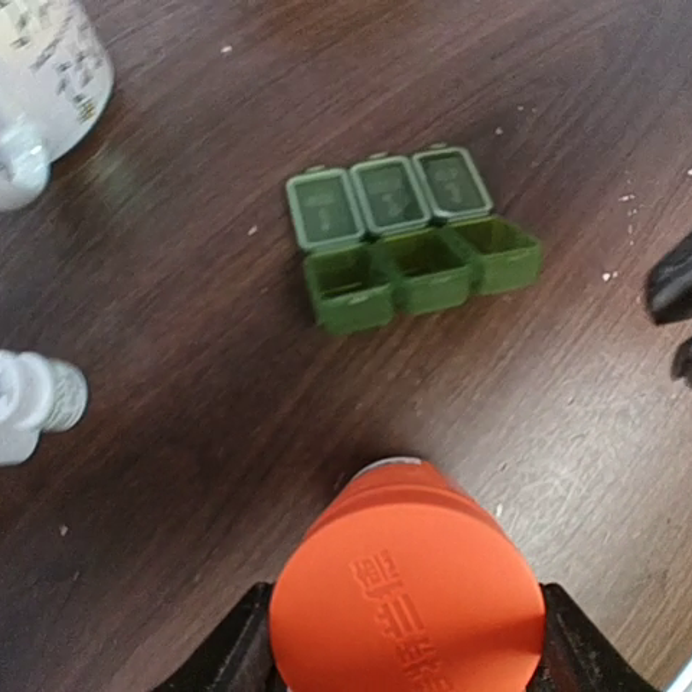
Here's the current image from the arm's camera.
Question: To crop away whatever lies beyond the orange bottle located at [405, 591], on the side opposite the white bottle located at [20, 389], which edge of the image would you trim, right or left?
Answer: Right.

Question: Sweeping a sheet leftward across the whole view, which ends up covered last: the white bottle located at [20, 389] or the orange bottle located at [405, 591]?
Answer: The white bottle.

